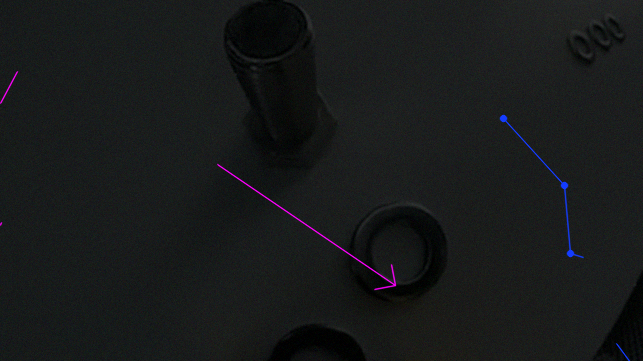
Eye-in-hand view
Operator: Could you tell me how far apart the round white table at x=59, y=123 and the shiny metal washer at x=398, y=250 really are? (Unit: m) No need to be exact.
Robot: 0.17m.
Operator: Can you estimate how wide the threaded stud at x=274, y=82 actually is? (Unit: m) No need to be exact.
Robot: 0.02m.
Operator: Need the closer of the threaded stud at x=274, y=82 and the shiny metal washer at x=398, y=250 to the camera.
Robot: The threaded stud.
